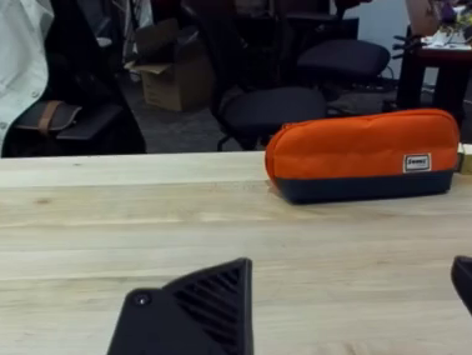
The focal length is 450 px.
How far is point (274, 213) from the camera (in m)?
0.536
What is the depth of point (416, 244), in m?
0.484
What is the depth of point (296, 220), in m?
0.523
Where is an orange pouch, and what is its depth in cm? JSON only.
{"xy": [383, 155], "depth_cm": 52.9}
